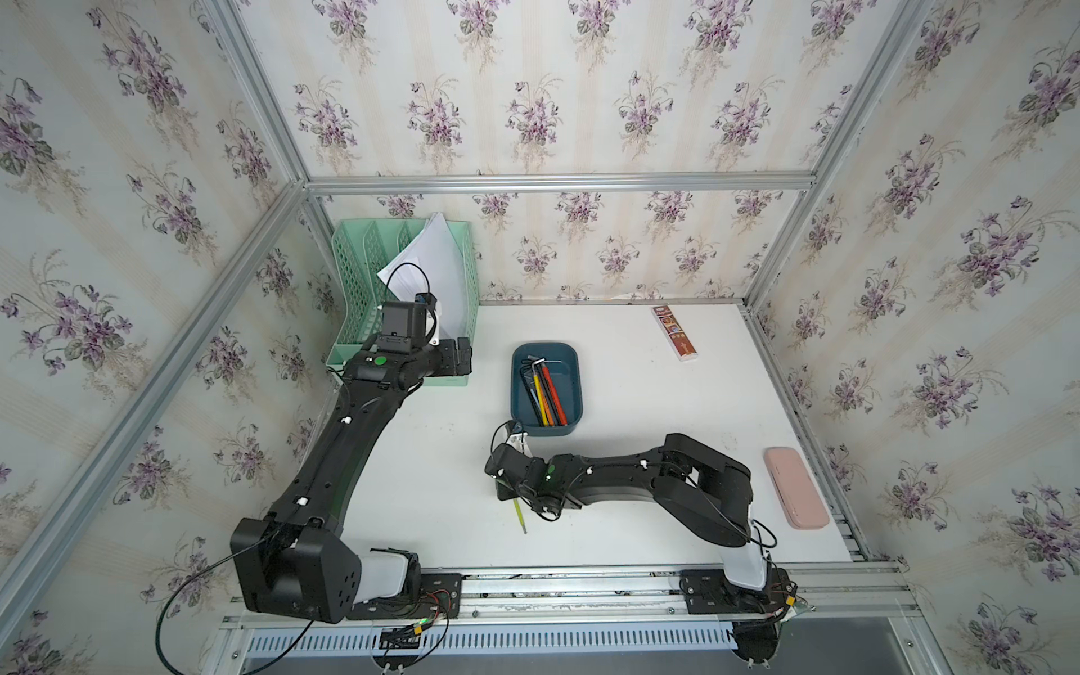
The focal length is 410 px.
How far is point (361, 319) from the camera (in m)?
1.154
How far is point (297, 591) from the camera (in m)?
0.413
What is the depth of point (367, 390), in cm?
51.4
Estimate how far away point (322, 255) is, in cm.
108.1
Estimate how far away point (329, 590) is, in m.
0.407
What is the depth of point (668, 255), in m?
1.171
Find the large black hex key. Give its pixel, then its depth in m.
(527, 374), 1.064 m
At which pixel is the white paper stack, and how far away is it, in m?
(432, 261), 0.949 m
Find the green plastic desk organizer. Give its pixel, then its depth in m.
(363, 248), 0.999 m
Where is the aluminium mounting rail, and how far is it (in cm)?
(494, 594), 75.9 cm
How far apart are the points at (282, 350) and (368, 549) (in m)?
0.505
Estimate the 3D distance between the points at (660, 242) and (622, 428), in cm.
52.2
